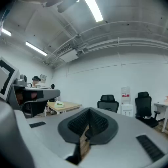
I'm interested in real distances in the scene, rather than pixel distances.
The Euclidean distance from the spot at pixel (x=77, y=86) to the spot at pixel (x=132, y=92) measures 202cm.
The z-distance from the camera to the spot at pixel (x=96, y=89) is 167cm.
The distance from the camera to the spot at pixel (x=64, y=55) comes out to 211cm.
